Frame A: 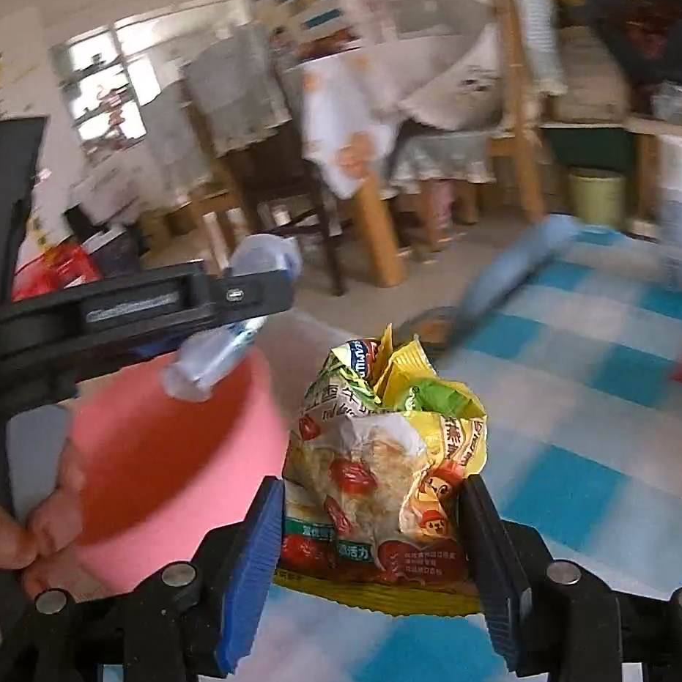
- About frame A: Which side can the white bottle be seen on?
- Left
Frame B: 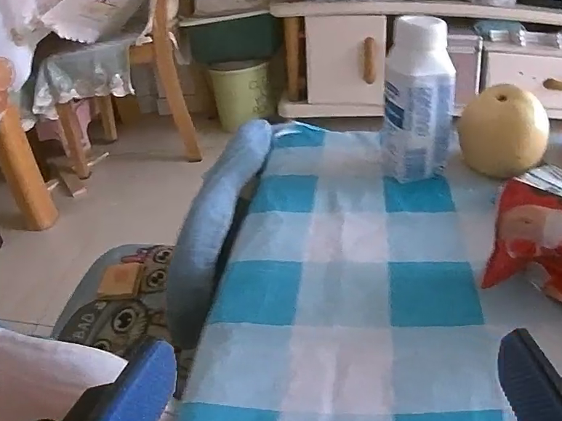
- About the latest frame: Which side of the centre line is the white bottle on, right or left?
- Right
